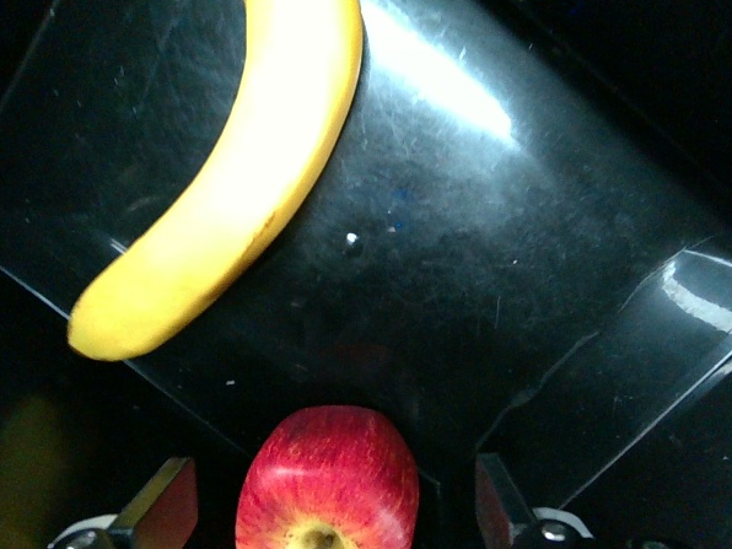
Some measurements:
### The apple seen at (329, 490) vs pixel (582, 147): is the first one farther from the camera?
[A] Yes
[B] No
B

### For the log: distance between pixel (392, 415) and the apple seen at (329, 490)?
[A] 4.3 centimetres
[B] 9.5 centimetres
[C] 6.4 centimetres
C

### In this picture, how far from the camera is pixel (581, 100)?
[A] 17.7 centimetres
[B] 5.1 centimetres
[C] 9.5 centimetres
A

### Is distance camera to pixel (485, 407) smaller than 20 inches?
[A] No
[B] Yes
B

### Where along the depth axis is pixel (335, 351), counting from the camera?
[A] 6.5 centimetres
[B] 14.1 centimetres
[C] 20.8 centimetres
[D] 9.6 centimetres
C

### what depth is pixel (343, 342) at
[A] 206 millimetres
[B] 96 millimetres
A

